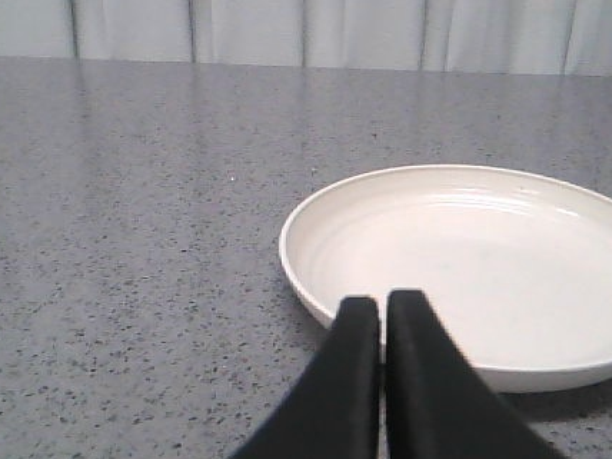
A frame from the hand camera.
How long is a straight line from the fingertips to the white plate located at column 488, row 269? Answer in centimetres. Digits only.
25.6
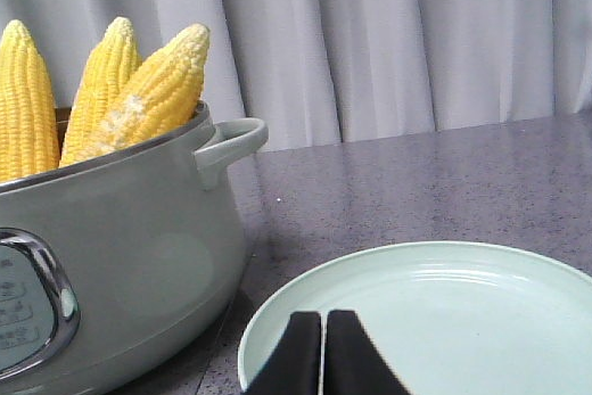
How long is a straight line from the fingertips to the pot located at column 85, row 286? Answer in centimetres. Digits only.
19.3
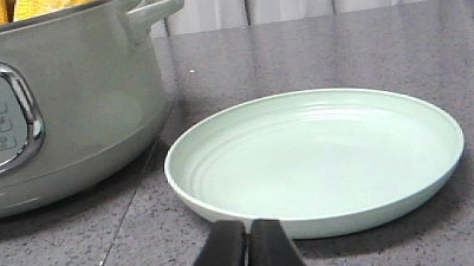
How long is a straight line from the fingertips to the green plate located at column 319, row 153? Answer in centimetres. Digits only.
31.2
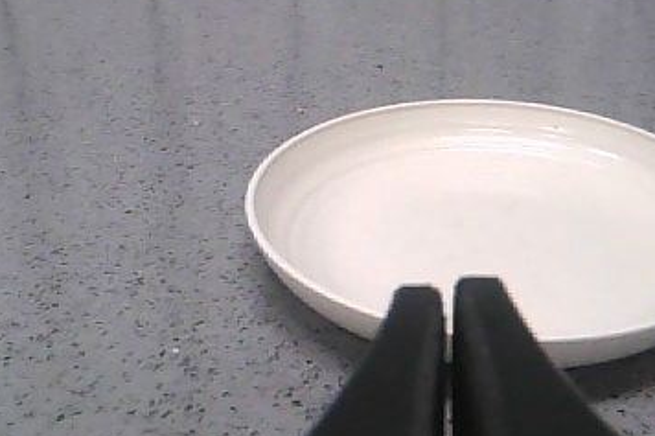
How long is a straight line from the fingertips to the white plate located at column 499, row 216? Answer in centimetres. Digits only.
27.1
